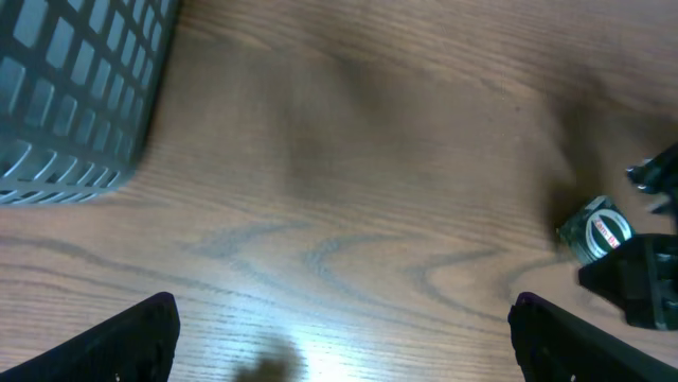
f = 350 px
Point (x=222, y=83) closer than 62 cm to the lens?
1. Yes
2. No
1. Yes
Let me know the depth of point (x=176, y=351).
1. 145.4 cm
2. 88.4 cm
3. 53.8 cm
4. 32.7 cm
4. 32.7 cm
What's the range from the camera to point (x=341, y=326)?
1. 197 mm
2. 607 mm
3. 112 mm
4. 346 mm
4. 346 mm
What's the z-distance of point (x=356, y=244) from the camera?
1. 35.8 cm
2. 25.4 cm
1. 35.8 cm
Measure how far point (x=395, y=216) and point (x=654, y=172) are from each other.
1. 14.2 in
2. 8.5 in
2. 8.5 in
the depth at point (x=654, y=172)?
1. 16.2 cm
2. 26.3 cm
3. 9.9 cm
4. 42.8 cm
2. 26.3 cm
